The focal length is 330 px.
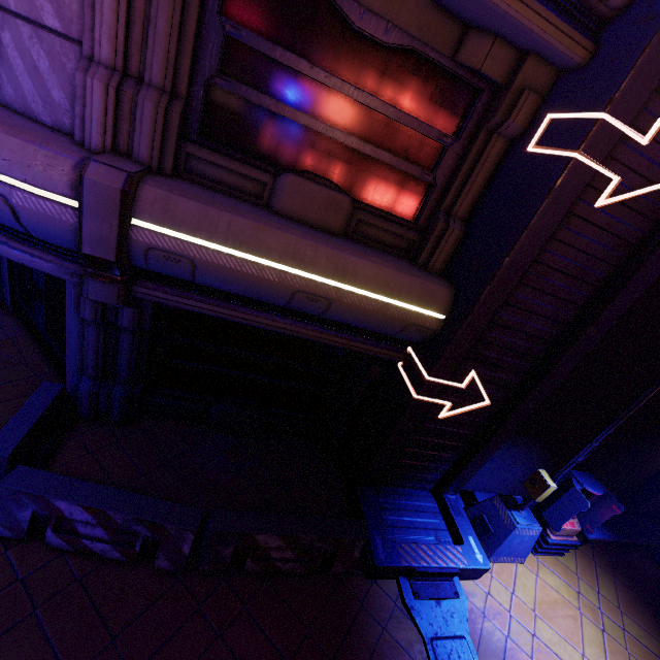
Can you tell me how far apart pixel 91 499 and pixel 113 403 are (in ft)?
6.86

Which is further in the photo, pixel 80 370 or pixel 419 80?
pixel 80 370

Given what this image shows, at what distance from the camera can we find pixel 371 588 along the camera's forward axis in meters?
5.55

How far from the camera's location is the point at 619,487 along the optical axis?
9.25m

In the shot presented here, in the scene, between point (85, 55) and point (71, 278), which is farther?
point (71, 278)

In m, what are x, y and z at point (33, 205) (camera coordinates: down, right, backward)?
(-1.37, -3.27, -3.64)

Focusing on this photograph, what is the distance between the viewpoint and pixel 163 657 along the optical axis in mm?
4012

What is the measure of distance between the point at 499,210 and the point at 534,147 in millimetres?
848

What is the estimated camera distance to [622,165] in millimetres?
4180

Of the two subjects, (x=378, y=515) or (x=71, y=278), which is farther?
(x=378, y=515)

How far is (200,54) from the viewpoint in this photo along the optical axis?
402 cm

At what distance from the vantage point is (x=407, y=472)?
23.1ft

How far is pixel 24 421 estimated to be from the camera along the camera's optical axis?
4836mm

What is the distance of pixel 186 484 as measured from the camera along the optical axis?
5.84 meters

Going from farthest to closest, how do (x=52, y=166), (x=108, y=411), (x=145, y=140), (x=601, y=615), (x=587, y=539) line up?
(x=587, y=539) → (x=601, y=615) → (x=108, y=411) → (x=145, y=140) → (x=52, y=166)

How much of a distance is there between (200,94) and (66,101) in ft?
5.21

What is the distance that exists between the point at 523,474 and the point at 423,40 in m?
9.03

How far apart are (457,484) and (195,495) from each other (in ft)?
17.5

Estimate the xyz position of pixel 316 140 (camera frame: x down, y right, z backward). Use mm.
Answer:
(-2742, -202, -4781)

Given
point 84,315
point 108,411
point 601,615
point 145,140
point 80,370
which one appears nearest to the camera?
point 145,140

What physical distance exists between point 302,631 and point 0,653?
3481 mm

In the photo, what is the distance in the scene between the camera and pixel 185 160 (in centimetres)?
447

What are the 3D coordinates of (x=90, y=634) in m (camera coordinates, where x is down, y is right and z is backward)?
(3.64, -2.87, -3.95)
